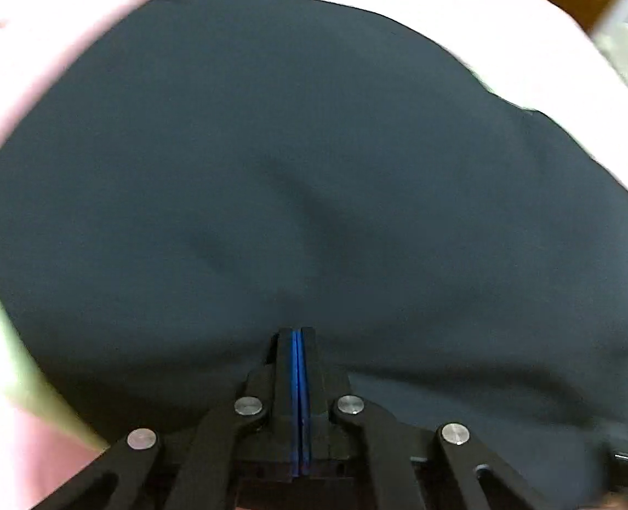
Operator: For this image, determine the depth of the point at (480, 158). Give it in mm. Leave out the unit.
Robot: 158
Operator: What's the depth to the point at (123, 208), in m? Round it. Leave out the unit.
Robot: 0.11
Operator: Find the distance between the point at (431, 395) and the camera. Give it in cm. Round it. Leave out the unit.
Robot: 12
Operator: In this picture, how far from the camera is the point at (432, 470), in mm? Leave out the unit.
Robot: 67
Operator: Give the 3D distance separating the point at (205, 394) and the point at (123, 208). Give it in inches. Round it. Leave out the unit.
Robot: 3
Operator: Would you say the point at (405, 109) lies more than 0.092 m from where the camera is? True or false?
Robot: True
